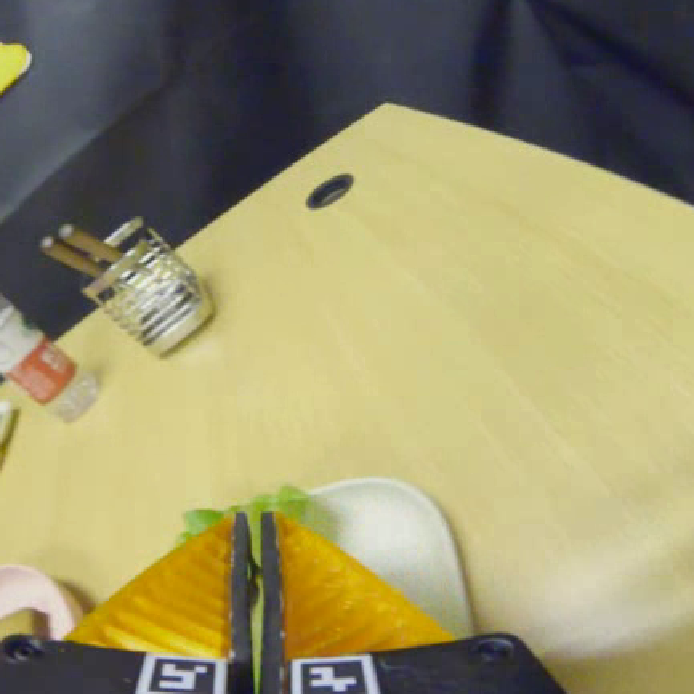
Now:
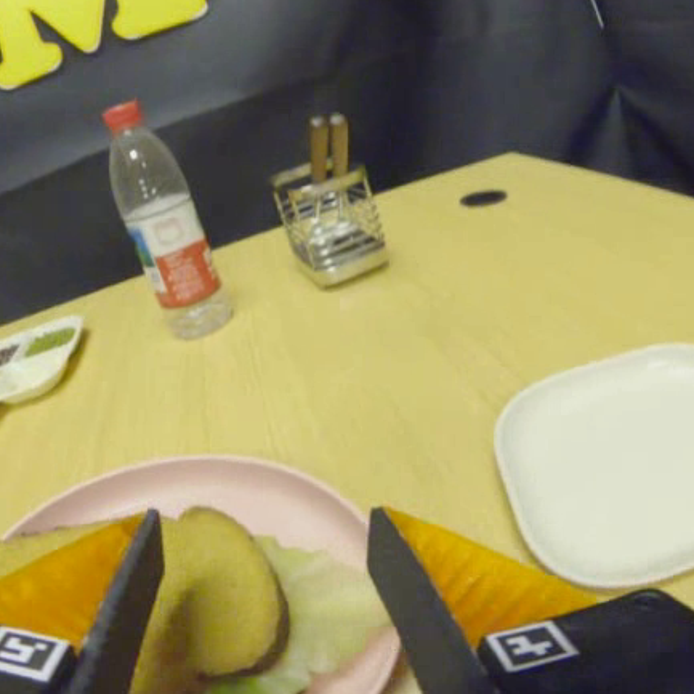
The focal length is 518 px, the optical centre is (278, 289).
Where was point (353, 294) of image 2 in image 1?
[186, 360]
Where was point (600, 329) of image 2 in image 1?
[382, 413]
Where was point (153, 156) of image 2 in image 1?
out of view
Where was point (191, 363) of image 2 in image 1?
[74, 442]
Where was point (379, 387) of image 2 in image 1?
[171, 486]
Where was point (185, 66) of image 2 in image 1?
[36, 119]
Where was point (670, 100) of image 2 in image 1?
out of view
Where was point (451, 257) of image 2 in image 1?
[279, 295]
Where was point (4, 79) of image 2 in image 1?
out of view
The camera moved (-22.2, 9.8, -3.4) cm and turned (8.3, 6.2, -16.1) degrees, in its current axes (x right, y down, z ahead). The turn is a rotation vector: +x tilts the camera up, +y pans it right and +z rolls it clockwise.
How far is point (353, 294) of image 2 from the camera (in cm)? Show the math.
Match in image 1: (186, 360)
Lens distortion: too large to triangulate
Estimated depth: about 46.1 cm
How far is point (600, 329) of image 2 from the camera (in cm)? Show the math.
Match in image 1: (382, 413)
Lens distortion: too large to triangulate
Estimated depth: about 30.5 cm
